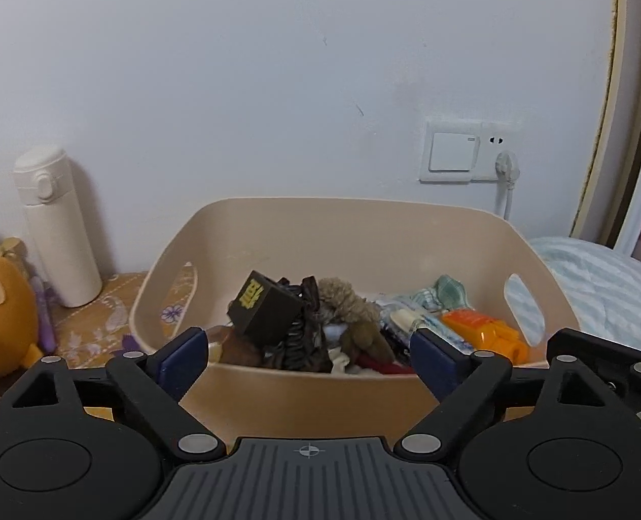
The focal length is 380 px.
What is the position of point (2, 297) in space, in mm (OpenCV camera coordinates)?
(-281, 37, 248)

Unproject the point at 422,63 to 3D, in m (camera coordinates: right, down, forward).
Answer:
(0.122, -0.231, 0.394)

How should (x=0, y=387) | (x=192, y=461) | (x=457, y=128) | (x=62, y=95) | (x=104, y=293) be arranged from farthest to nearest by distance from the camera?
(x=457, y=128) → (x=104, y=293) → (x=62, y=95) → (x=0, y=387) → (x=192, y=461)

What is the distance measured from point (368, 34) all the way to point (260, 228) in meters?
0.244

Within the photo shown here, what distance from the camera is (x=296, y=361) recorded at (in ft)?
0.816

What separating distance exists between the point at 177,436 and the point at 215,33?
37.6 centimetres

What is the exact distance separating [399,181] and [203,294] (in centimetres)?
28.6

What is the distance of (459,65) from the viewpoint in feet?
1.330

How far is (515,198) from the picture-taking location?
1.803 ft

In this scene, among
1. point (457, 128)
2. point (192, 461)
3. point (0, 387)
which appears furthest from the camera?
point (457, 128)

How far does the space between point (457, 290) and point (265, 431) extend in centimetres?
22.8

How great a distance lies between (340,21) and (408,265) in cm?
26.7

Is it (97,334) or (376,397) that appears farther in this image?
(97,334)

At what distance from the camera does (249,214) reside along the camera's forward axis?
0.344m

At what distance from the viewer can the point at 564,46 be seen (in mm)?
417

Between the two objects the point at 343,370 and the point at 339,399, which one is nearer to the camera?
the point at 339,399

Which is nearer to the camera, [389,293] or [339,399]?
[339,399]

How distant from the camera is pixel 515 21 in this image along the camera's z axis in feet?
1.257

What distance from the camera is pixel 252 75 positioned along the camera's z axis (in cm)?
35.7

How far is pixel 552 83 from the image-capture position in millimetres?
449

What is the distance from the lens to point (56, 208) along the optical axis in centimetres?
30.8

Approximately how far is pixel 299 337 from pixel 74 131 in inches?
12.70

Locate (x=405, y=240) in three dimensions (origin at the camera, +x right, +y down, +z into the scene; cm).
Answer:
(8.2, -1.8, 35.8)
